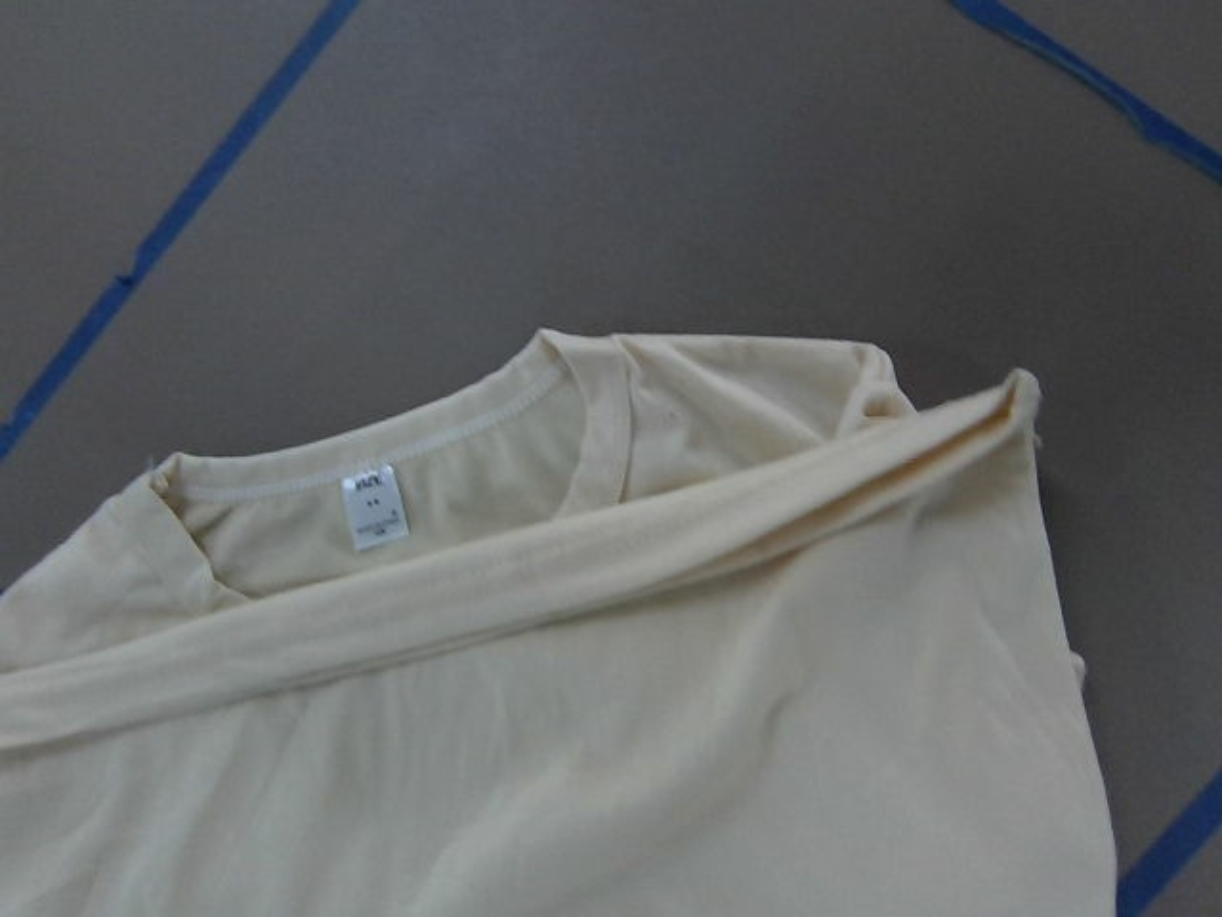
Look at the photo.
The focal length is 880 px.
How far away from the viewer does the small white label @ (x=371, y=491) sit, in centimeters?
Depth: 31.7 centimeters.
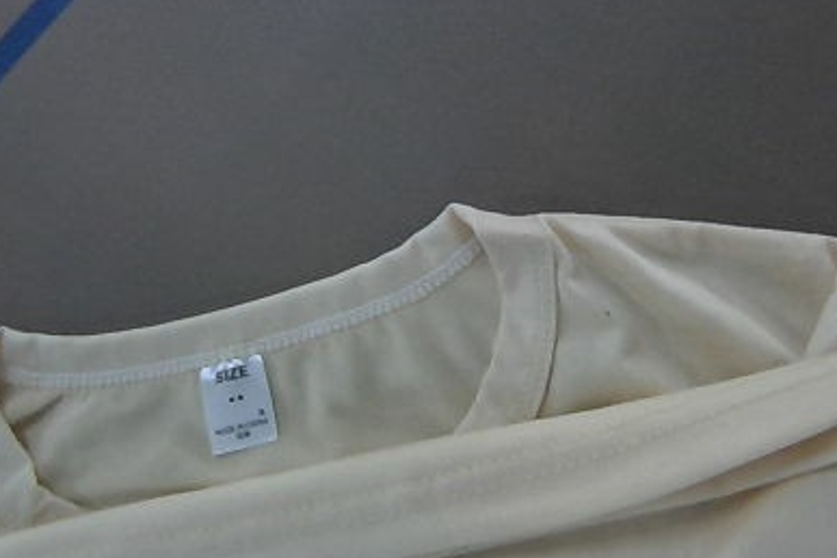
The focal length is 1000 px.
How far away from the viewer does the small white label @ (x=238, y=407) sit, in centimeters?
Depth: 29.6 centimeters.
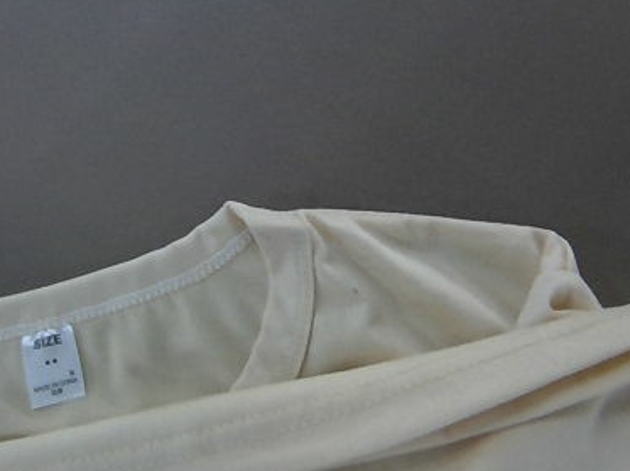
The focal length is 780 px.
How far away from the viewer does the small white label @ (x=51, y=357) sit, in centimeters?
Depth: 28.2 centimeters.
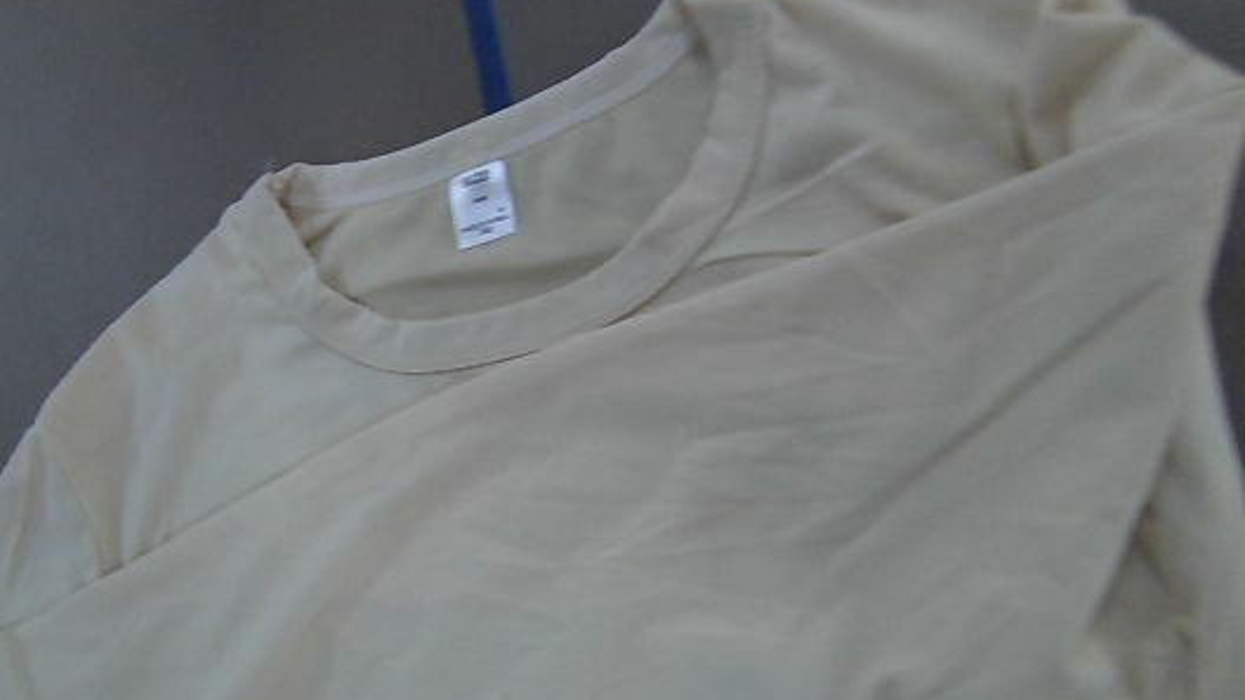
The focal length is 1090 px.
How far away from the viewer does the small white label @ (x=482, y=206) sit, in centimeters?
Depth: 36.1 centimeters.
